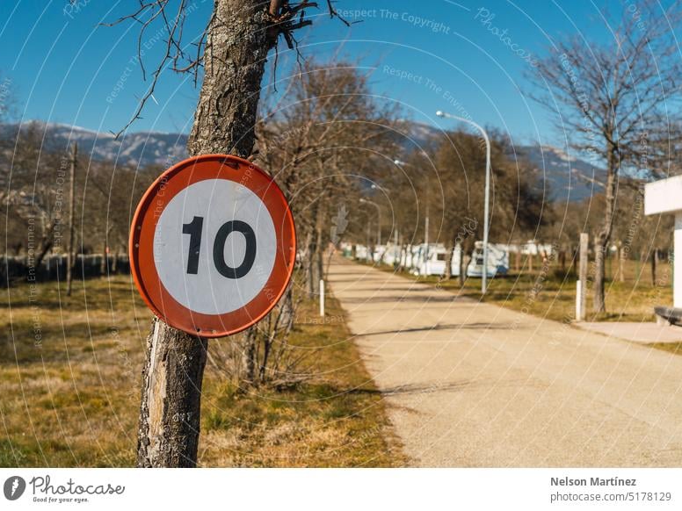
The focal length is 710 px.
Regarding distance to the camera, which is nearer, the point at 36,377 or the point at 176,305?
the point at 176,305

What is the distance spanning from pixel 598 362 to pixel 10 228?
894 inches

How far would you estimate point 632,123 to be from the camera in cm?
1661

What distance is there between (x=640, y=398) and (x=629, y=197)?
18742 mm

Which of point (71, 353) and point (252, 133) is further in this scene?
point (71, 353)

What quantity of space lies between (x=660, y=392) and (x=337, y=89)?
685 centimetres

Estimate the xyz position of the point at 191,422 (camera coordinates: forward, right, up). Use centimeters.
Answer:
(288, -60, -67)

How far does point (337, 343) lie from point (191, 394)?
9.29 m

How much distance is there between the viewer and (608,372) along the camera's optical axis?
9588 mm

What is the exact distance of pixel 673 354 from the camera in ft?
35.6

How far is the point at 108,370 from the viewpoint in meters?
11.0

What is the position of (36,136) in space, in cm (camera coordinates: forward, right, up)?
(2353, -1005, 393)

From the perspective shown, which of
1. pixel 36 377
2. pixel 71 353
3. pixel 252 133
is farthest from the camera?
pixel 71 353

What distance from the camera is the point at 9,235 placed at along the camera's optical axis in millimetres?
29277

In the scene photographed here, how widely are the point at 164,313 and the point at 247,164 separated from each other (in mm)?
590

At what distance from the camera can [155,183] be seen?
92.1 inches

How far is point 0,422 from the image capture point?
7.14 m

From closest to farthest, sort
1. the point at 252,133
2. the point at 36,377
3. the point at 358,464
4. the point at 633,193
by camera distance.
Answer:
the point at 252,133 < the point at 358,464 < the point at 36,377 < the point at 633,193

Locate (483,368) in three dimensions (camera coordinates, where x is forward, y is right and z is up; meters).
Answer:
(9.97, 1.99, -1.57)

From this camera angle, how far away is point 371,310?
20.4 m

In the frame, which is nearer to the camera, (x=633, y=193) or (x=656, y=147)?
(x=656, y=147)

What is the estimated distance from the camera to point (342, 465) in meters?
5.07

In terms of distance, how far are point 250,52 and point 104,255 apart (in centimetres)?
3909
